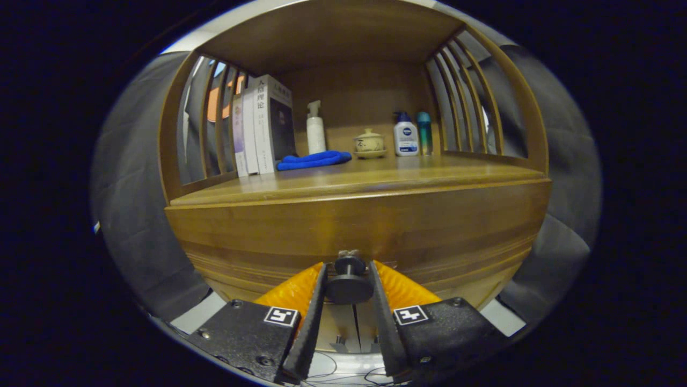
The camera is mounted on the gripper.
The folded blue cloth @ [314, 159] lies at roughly 13.4 inches from the camera.
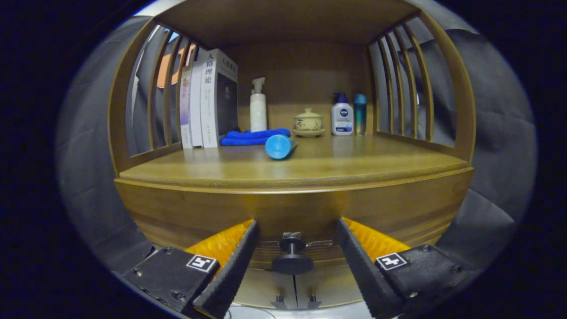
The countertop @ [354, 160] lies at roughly 6.9 inches from the camera.
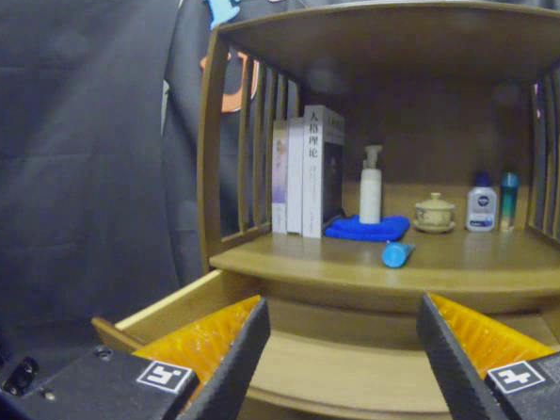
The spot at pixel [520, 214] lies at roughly 19.7 inches from the camera.
